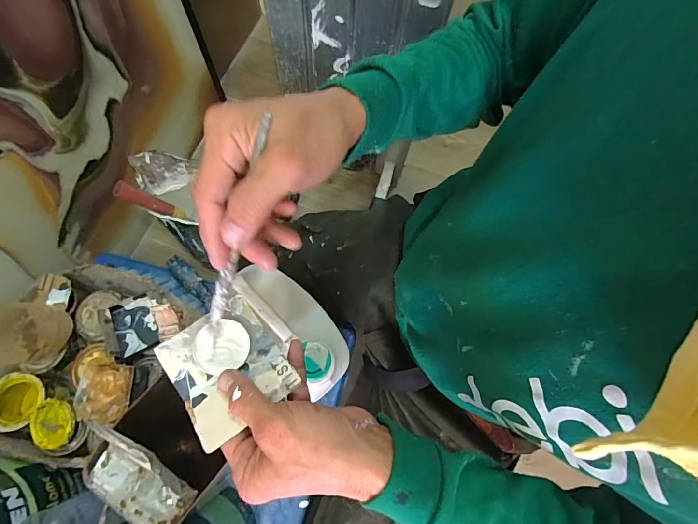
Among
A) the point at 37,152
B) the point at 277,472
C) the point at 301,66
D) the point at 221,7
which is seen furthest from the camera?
the point at 221,7

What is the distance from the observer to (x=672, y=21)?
0.17 m

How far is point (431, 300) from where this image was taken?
40.3 cm

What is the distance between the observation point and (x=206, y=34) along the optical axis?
106.4 centimetres

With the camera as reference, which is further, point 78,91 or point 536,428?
point 78,91

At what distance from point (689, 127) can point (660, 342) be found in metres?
0.10

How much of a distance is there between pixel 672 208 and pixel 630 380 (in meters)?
0.09

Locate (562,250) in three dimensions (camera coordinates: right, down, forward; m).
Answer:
(0.133, -0.007, 0.242)

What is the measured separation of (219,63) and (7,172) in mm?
826

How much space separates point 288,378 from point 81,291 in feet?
1.51

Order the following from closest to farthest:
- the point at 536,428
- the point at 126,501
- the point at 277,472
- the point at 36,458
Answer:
the point at 277,472, the point at 536,428, the point at 126,501, the point at 36,458

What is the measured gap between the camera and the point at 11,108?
0.48m

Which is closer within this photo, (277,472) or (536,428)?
(277,472)

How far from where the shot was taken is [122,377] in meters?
0.48

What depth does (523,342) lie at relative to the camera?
280mm

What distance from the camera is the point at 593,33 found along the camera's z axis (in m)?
0.21

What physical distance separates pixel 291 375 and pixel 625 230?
225 mm

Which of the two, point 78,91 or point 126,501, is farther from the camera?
point 78,91

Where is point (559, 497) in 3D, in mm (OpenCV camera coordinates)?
(153, 172, 283)

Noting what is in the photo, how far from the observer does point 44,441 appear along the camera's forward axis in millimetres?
487

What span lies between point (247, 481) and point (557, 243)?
0.24 meters

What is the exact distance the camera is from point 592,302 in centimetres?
22.4

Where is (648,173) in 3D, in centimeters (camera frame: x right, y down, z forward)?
(14.4, -4.3, 18.7)
